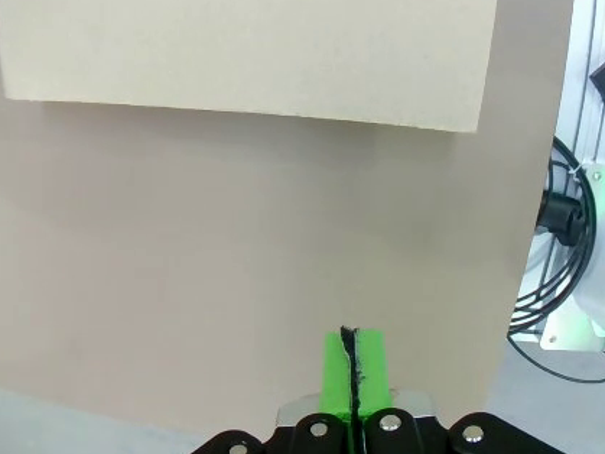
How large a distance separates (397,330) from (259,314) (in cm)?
12.3

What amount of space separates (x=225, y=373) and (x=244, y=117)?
0.220 m

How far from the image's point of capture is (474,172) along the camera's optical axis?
425mm

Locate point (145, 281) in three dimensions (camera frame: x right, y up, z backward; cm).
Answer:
(-13.1, -4.5, -42.2)

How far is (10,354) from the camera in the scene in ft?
1.402

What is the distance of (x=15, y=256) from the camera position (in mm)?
407

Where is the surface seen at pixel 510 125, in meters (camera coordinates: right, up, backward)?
(0.176, 0.086, -0.414)

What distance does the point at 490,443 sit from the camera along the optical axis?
9.5cm

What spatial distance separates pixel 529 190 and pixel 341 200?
0.168 m

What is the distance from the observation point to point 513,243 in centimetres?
44.3

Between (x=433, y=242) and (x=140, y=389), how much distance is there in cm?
29.1

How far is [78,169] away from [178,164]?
0.083 meters

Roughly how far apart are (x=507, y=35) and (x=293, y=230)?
9.54 inches

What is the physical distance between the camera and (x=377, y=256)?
0.434 metres

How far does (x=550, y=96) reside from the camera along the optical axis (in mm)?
411

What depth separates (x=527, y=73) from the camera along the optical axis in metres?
0.404

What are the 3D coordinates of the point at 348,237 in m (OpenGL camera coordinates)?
(0.038, -0.009, -0.428)

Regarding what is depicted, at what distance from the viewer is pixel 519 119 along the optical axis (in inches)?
16.28
